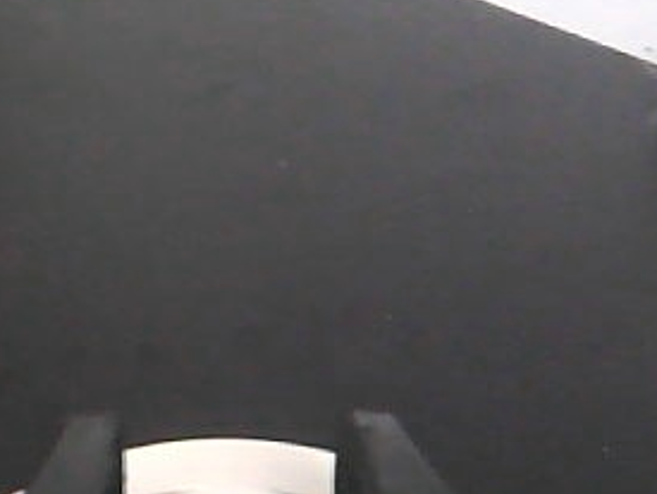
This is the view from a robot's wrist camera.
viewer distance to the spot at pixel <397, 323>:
576 mm.
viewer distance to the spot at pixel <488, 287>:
612 mm.
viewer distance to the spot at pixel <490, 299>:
603 mm.
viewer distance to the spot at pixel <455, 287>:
609 mm.
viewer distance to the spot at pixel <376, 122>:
774 mm.
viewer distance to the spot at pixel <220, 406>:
506 mm.
